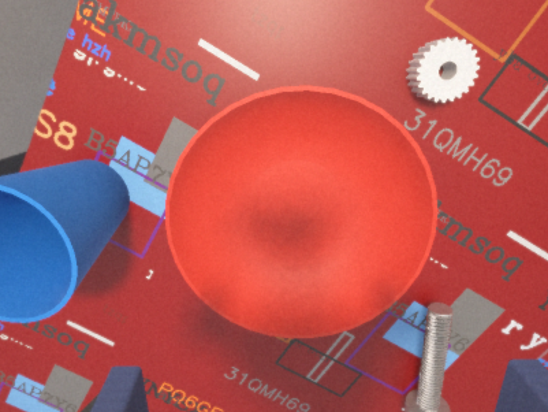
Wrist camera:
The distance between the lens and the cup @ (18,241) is 0.263 meters.
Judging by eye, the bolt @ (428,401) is 0.345 meters from the camera.
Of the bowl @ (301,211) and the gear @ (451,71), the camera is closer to the gear.
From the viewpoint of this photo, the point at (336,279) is 0.319 meters away.
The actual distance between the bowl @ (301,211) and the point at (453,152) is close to 0.124 meters.
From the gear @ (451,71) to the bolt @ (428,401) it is 0.280 meters.
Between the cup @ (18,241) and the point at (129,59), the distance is 0.155 meters.
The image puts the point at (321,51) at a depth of 0.275 meters.
